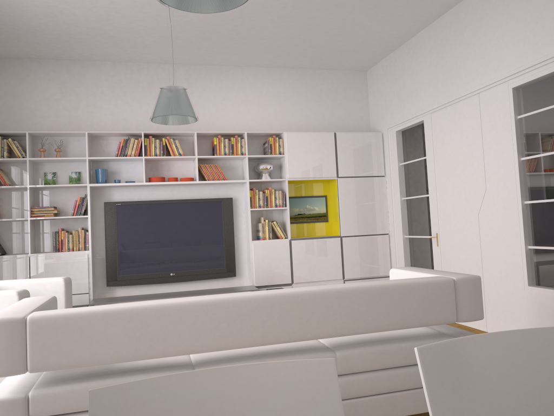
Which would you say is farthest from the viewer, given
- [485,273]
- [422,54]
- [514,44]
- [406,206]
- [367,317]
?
[406,206]

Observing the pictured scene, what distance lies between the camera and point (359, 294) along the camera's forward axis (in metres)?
2.60

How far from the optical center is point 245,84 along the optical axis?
22.6 feet

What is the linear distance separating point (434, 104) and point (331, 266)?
2500 mm

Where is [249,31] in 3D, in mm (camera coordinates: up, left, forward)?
(1960, 328, 5644)

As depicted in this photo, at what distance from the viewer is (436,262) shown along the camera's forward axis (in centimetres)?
575

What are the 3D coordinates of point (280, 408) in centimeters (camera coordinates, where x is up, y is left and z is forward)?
(-41, -1, 94)

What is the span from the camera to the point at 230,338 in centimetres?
241

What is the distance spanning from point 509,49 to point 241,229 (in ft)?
12.7

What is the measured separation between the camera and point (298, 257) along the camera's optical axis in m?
6.50

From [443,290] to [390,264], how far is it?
4180 millimetres

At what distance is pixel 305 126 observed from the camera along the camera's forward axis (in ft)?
23.2

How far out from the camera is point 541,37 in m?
4.14

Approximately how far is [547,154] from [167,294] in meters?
4.35

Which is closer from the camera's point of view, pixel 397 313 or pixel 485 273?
pixel 397 313

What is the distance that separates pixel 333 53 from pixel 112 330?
17.1ft

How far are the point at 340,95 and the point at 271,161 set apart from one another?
1.52 meters

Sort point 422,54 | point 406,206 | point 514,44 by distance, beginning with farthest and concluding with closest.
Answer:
point 406,206 > point 422,54 > point 514,44

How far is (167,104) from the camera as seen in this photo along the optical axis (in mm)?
4392

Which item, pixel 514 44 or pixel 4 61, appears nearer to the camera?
pixel 514 44

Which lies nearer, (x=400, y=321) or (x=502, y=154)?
(x=400, y=321)

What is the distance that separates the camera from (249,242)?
6380mm

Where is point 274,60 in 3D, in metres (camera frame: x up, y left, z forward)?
(1.91, 0.04, 6.71)
